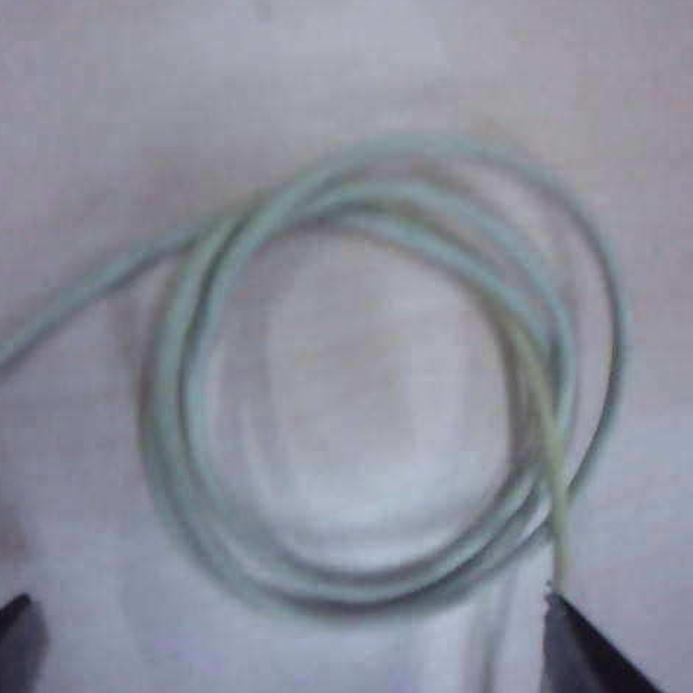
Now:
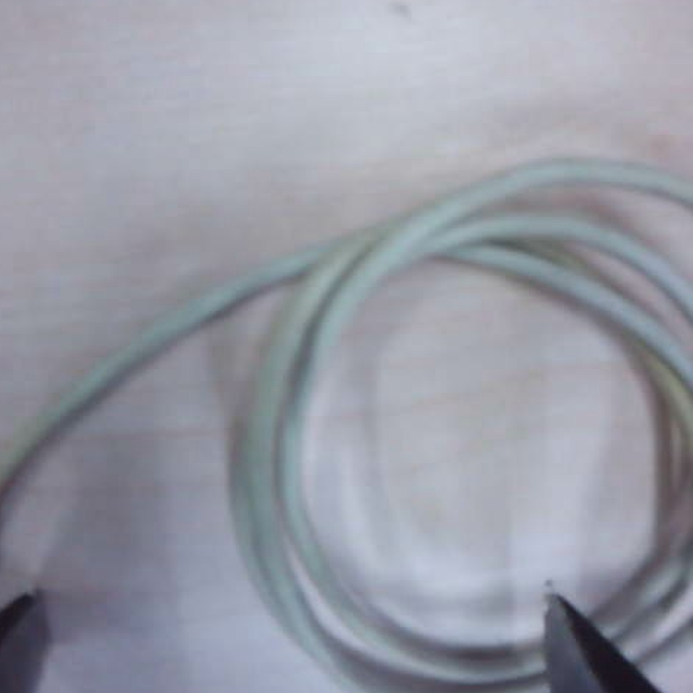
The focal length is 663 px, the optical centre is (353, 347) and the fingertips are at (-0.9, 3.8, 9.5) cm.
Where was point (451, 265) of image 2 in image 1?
[322, 231]
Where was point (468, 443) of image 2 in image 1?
[348, 389]
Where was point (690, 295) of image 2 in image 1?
[521, 251]
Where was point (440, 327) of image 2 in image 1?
[316, 286]
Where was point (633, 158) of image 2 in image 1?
[465, 135]
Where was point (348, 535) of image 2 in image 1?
[251, 480]
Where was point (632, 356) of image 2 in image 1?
[480, 305]
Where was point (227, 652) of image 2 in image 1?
[148, 594]
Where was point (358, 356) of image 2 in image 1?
[248, 316]
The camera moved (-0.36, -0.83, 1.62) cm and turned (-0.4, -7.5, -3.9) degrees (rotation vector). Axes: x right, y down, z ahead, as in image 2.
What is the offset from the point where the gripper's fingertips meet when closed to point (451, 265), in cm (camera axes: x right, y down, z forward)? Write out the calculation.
Match in image 1: (322, 231)
Lens distortion: small
Corrected for the turn = (322, 231) rotated by (0.4, 7.5, 3.9) degrees = (417, 227)
Shift in y = 227 - 265 = -38 px
Pixels from centre = 227 - 347 = -120 px
Depth = (focal length × move down - pixels from centre × move ahead) / shift = (663 × (-0.83) - (-120) × 1.62) / (-38) = (-550.29 - (-194.4)) / (-38) = -355.89 / (-38) = 9.4 cm
Right of the camera = (x - centre x) × depth / focal length = (451 - 353) × 9.4 / 663 = 1.4 cm
Down from the camera = (y - centre y) × depth / focal length = (265 - 347) × 9.4 / 663 = -1.2 cm
From the fingertips = (right, down, depth) - fingertips = (1.4, -1.2, 9.4) - (-0.9, 3.8, 9.5) = (2.3, -5.0, -0.1) cm
Between the fingers? no
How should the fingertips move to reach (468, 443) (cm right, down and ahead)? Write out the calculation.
Match in image 1: (348, 389)
Lens distortion: small
Corrected for the turn = (348, 389) rotated by (0.4, 7.5, 3.9) degrees = (432, 387)
Shift in y = 387 - 443 = -56 px
Pixels from centre = 387 - 347 = 40 px
Depth = (focal length × move down - pixels from centre × move ahead) / shift = (663 × (-0.83) - 40 × 1.62) / (-56) = (-550.29 - 64.8) / (-56) = -615.09 / (-56) = 11.0 cm
Right of the camera = (x - centre x) × depth / focal length = (468 - 353) × 11.0 / 663 = 1.9 cm
Down from the camera = (y - centre y) × depth / focal length = (443 - 347) × 11.0 / 663 = 1.6 cm
From the fingertips = (right, down, depth) - fingertips = (1.9, 1.6, 11.0) - (-0.9, 3.8, 9.5) = (2.8, -2.2, 1.5) cm
Between the fingers? no
